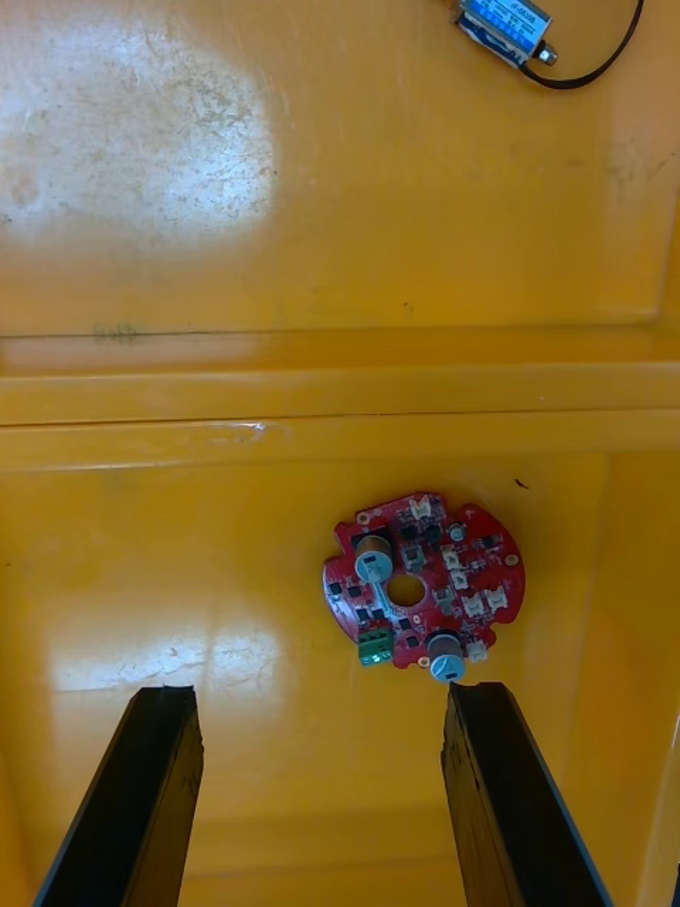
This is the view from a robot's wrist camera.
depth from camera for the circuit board 26.1 centimeters
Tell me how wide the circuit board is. 9.2 centimeters
